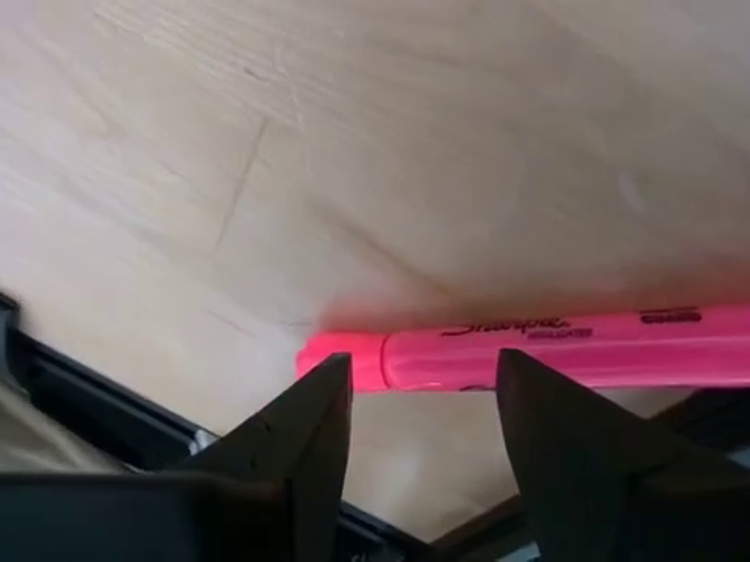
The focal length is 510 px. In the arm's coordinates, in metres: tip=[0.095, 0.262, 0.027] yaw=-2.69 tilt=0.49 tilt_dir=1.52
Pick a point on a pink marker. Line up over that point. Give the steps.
Pink marker: at (572, 352)
Going straight down, the gripper lands at: (446, 255)
Error right in the picture ≈ 0.034 m
Error up in the picture ≈ -0.005 m
Picture right, in the arm's axes = (cos(yaw), sin(yaw)) = (cos(-2.69), sin(-2.69)) = (-0.900, -0.436)
Picture up, in the arm's axes = (-sin(yaw), cos(yaw)) = (0.436, -0.900)
Move = error right · picture right + error up · picture up = 0.034 · (-0.900, -0.436) + (-0.005) · (0.436, -0.900) = (-0.033, -0.010) m
Target = tip + move = (0.095, 0.262) + (-0.033, -0.010) = (0.062, 0.252) m
Length of the move = √((-0.033)² + (-0.010)²) = 0.034 m
Lined up already (within 0.02 m)? 0.034 ≥ 0.02, so no
